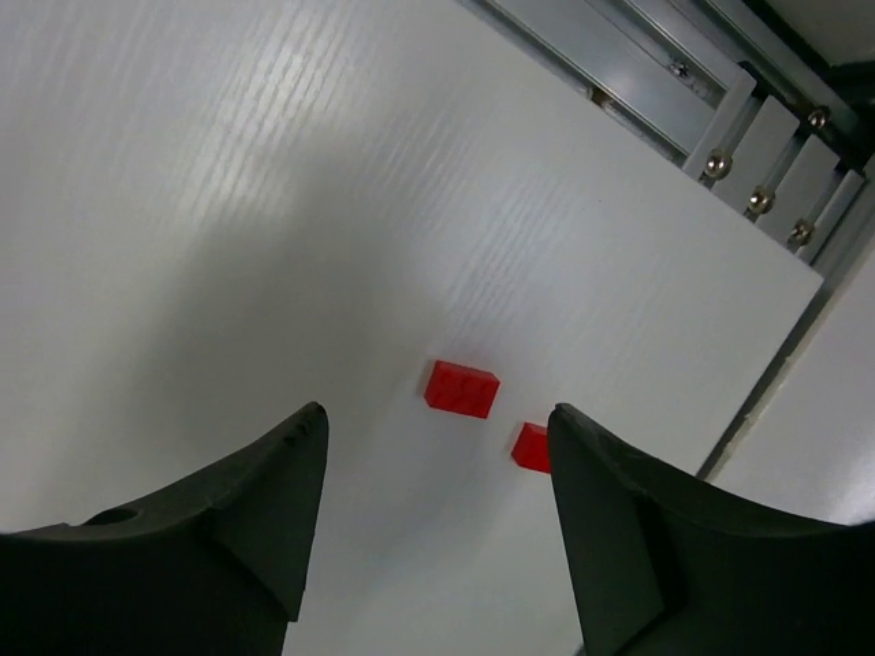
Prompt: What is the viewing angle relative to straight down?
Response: roughly 21°

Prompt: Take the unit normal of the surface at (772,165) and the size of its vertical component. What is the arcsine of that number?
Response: roughly 86°

